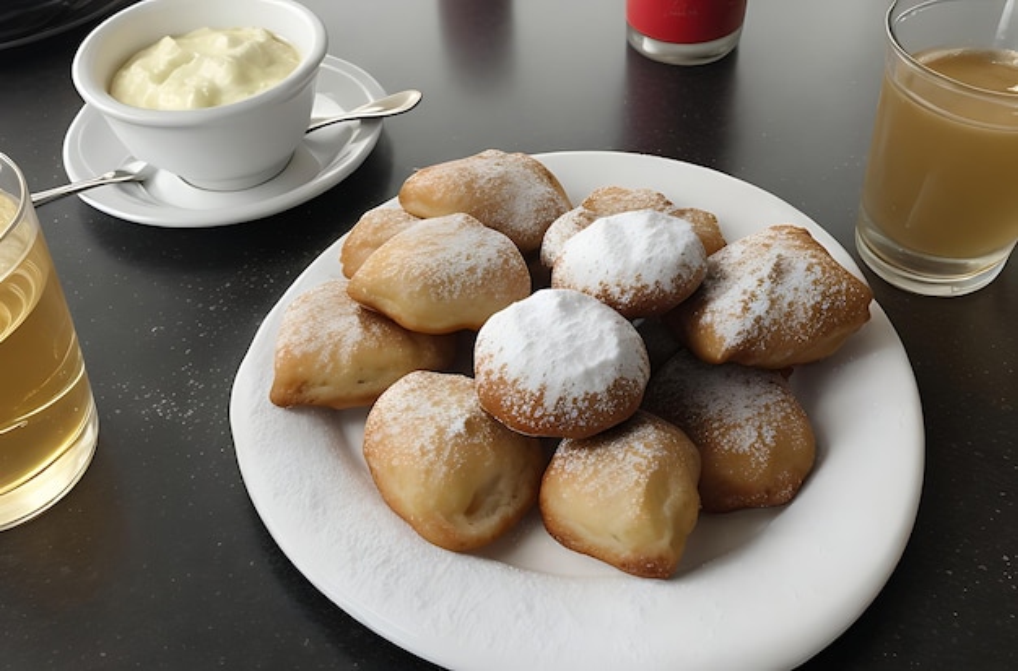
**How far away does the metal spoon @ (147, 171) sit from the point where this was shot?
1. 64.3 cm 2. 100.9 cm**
1

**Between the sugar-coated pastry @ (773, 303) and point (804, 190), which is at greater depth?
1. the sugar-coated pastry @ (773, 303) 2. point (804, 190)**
2

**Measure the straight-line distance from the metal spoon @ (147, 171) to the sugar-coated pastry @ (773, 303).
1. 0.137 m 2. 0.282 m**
2

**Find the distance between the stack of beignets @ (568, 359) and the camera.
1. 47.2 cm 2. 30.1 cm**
1

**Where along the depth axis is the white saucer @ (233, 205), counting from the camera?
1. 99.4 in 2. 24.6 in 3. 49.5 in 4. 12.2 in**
2

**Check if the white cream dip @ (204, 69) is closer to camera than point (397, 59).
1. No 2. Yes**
2

